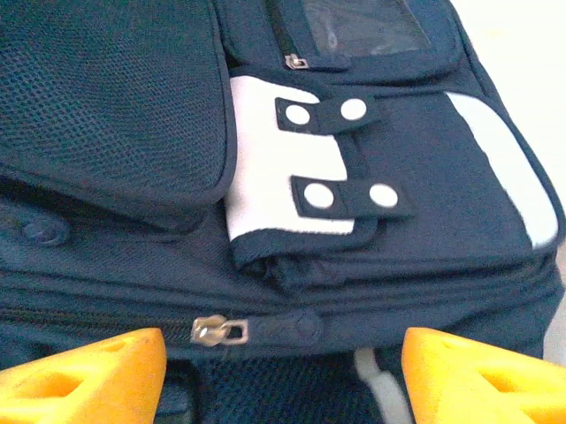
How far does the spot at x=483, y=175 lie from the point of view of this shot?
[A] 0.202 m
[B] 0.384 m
[A]
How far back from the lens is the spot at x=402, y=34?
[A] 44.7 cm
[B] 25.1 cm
[B]
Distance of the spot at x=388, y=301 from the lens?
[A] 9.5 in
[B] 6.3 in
[B]
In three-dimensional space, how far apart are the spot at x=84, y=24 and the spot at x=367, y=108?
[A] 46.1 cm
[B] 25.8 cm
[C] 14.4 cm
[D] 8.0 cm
[C]
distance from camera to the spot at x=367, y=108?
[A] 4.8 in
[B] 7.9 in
[B]
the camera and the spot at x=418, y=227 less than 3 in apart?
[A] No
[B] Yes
[A]
